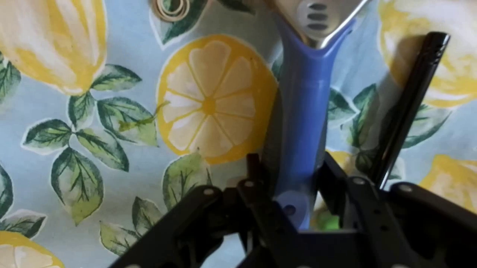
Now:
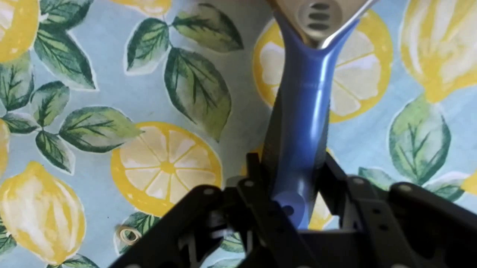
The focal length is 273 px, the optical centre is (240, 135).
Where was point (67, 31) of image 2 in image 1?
out of view
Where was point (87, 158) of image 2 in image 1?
out of view
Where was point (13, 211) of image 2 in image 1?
[2, 18]
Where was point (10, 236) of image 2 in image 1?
[9, 65]
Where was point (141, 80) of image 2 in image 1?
out of view
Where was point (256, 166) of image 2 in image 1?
on the gripper
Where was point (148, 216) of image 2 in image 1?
out of view
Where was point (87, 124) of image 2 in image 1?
out of view
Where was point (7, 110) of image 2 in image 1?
out of view
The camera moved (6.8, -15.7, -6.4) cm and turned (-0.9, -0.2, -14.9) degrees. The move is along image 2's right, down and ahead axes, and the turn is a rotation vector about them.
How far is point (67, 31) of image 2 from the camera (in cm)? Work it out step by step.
Match in image 1: out of view, so can't triangulate
Depth ≈ 16.9 cm
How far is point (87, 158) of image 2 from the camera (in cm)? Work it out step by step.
Match in image 1: out of view, so can't triangulate
Depth ≈ 19.5 cm
